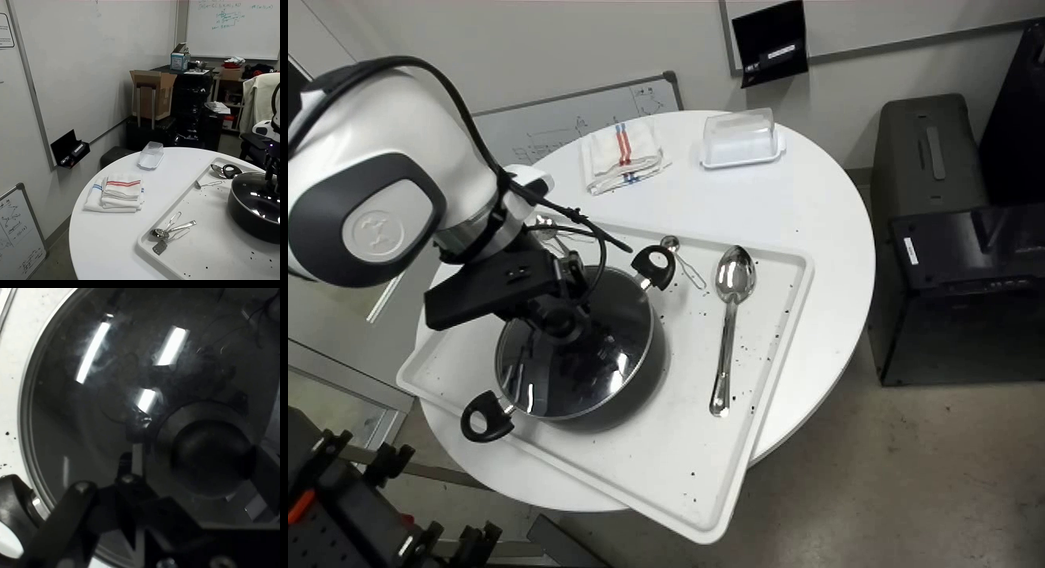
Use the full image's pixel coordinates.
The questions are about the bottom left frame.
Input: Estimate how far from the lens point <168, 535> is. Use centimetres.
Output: Close to 9 centimetres.
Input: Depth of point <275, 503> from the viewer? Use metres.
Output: Somewhere near 0.13 metres.
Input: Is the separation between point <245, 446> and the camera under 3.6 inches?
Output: no
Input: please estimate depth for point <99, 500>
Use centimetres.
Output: 11 centimetres, roughly.
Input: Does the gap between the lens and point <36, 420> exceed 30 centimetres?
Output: no
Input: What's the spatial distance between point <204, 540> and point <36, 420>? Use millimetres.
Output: I'd say 145 millimetres.
